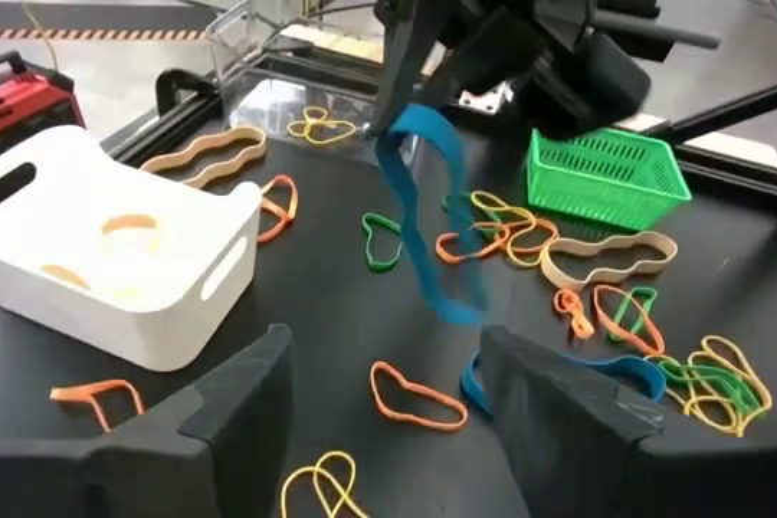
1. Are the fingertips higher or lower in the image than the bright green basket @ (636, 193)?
lower
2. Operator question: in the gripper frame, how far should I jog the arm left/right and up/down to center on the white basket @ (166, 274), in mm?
left by 159 millimetres / down by 82 millimetres
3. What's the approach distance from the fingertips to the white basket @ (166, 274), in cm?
about 25.5 centimetres
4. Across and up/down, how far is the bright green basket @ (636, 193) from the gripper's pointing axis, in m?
right by 0.271 metres / down by 0.035 metres
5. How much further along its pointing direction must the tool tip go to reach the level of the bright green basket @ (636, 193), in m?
about 0.353 metres
